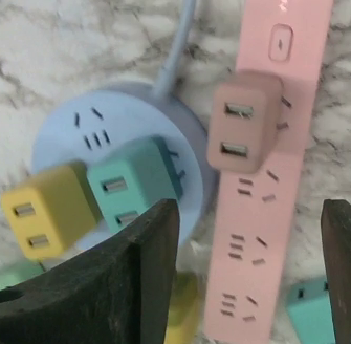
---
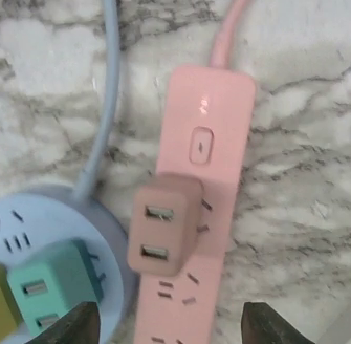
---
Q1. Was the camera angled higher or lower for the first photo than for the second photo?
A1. lower

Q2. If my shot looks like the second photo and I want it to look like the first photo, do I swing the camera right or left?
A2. left

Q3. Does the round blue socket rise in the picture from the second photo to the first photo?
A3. yes

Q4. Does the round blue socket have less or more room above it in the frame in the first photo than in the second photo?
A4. less

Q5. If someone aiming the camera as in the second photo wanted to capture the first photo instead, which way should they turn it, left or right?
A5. left

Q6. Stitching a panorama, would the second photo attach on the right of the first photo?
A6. yes

